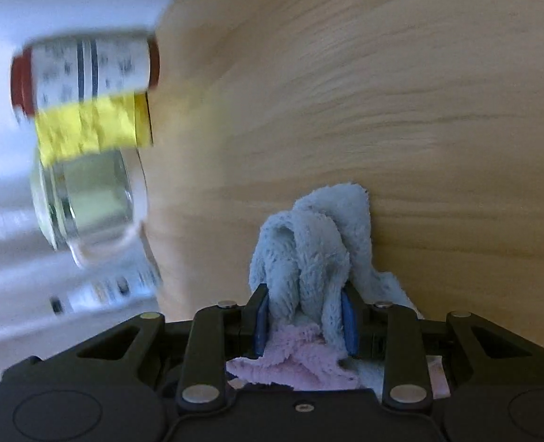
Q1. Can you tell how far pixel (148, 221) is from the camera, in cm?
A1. About 59.8 centimetres.

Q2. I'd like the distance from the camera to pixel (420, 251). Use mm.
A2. About 134 millimetres.

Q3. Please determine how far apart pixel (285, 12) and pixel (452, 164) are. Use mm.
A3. About 123 millimetres.

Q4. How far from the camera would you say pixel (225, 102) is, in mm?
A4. About 248 millimetres.

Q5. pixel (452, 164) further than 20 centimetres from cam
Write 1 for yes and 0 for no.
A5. 0

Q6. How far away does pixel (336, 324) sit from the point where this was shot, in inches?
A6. About 4.4 inches.

